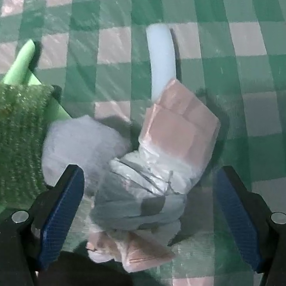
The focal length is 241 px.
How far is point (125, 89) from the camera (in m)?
0.19
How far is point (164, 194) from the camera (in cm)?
12.5
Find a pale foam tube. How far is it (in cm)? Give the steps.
Position in the image: (164, 56)
Edge pixels: (150, 63), (176, 61)
Size in pixels = √((176 - 150)² + (63 - 61)²) = 26 px
True size ≈ 2.1 cm
Depth = focal length · true size / size in pixels = 241 · 2.1 / 26 = 19.5 cm
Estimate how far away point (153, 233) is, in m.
0.12
